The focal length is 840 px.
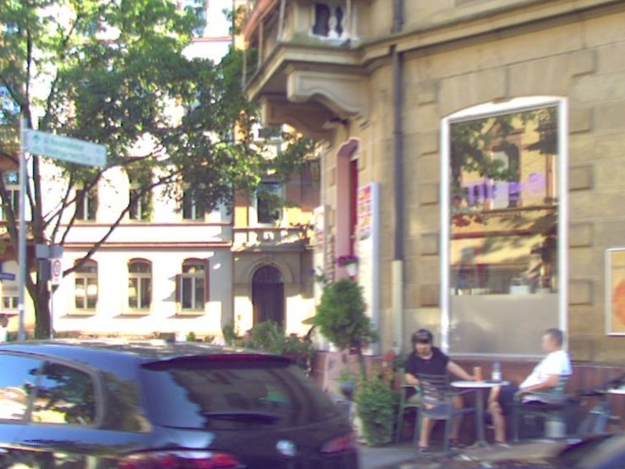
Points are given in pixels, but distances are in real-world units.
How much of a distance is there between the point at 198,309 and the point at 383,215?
2703cm

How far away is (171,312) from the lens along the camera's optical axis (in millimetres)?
36051

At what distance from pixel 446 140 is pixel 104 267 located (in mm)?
28394

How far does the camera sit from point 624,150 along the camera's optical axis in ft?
29.0

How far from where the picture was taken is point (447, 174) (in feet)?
33.1

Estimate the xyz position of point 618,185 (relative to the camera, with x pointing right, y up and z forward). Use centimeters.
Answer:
(311, 47, 884)

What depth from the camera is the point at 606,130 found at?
8963 millimetres

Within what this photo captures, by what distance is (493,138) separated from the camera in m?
12.2

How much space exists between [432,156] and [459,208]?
89 centimetres

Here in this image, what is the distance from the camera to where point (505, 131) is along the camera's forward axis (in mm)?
11712

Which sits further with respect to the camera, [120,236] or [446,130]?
[120,236]

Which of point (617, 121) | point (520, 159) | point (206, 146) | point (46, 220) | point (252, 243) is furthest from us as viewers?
point (252, 243)

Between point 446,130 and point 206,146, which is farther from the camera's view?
point 206,146

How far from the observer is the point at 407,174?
10369 mm

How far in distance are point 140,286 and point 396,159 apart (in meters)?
27.8

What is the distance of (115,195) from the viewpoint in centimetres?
2985

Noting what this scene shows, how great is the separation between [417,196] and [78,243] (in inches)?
1129

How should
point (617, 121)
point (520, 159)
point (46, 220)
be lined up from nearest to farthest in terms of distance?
point (617, 121) → point (520, 159) → point (46, 220)

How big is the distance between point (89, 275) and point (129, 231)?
2.79m

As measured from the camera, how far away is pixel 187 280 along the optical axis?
36.4 meters

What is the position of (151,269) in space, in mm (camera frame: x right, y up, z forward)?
(-7018, -1520, 36299)

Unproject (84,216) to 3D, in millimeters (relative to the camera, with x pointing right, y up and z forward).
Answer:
(-10076, 731, 36831)

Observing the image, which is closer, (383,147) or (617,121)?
(617,121)
